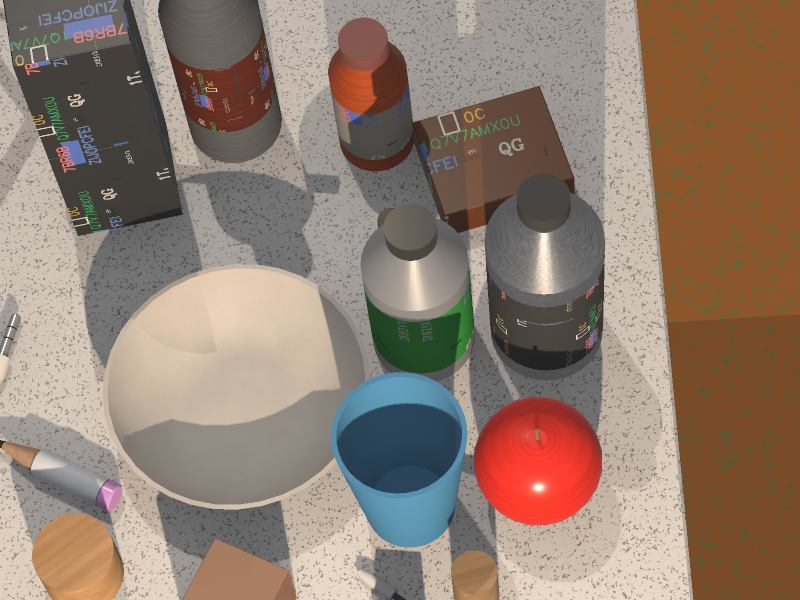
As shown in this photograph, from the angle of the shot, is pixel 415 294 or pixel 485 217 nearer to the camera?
pixel 415 294

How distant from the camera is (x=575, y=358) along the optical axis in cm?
151.4

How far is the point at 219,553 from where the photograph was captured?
56.91 inches

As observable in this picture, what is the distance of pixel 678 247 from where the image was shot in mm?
2617

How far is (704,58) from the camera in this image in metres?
2.715

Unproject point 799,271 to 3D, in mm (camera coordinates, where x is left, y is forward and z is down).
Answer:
(-413, 2596, -29)

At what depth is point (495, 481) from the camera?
1448mm

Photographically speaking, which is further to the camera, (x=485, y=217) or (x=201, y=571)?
(x=485, y=217)

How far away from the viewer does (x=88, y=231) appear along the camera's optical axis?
1593mm

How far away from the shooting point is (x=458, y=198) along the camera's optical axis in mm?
1559

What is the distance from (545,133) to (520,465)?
9.57 inches

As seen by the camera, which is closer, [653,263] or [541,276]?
[541,276]

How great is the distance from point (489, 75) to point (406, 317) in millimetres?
241

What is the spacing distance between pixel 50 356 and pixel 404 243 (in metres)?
0.272

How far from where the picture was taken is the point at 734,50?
2.717m

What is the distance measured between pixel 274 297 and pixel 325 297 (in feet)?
0.123

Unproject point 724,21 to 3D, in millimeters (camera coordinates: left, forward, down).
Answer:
(-353, 2734, -303)
